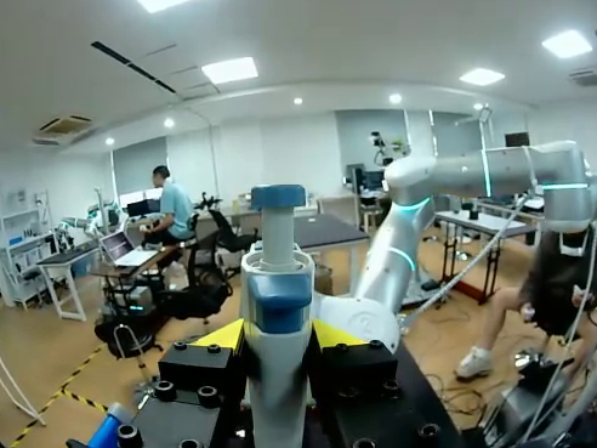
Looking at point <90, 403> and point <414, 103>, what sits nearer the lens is point <90, 403>.
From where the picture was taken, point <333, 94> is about 392 centimeters away.
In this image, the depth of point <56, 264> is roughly 185 centimeters.
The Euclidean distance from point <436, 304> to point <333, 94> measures 351 centimeters.
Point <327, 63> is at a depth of 282 centimeters.
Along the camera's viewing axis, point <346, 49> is 241 centimeters out.
